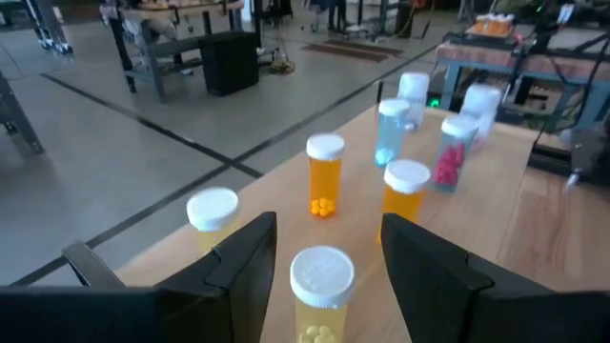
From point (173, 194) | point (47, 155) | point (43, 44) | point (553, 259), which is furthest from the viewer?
point (43, 44)

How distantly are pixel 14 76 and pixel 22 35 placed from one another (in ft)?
5.408

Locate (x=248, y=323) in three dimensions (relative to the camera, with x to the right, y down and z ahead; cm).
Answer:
(-1.4, 3.5, 7.1)

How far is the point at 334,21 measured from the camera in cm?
570.3

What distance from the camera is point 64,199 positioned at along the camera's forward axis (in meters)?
1.770

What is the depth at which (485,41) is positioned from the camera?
4.967 feet

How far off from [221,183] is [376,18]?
522.8 centimetres

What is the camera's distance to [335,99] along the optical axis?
10.331 ft

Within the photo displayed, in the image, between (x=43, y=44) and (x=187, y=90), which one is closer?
(x=187, y=90)

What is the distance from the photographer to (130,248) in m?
1.462

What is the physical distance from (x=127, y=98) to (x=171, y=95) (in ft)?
1.403

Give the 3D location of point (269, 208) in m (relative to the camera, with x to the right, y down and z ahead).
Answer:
(-0.031, 0.028, 0.257)

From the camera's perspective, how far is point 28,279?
1317mm

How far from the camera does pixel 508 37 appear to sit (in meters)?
1.494

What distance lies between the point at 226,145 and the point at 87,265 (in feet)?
7.351

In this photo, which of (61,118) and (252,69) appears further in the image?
(252,69)

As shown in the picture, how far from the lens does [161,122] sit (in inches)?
104.78
